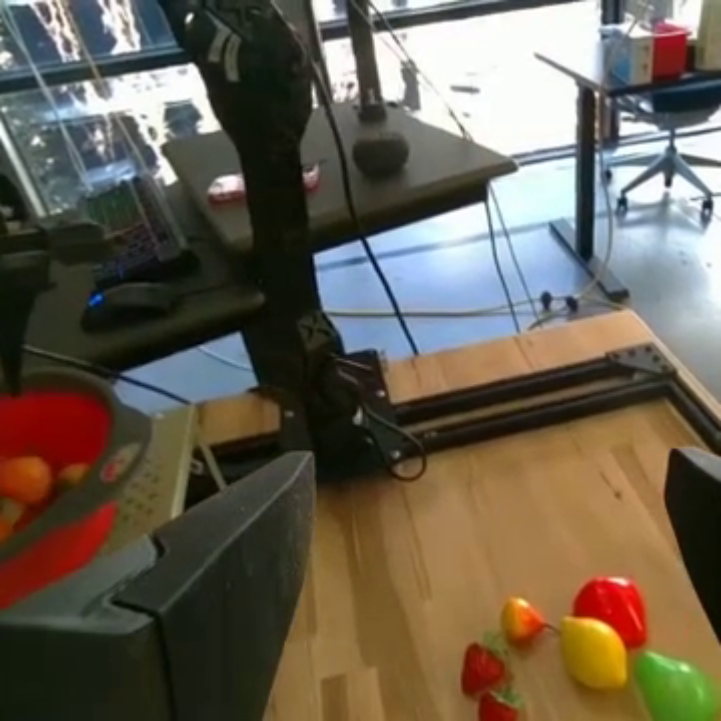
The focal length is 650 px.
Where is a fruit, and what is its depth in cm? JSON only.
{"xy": [595, 657], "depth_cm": 45.8}
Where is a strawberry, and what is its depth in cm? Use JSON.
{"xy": [483, 671], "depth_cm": 46.7}
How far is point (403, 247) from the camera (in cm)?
312.8
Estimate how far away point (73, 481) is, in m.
0.444
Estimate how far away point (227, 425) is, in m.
0.768
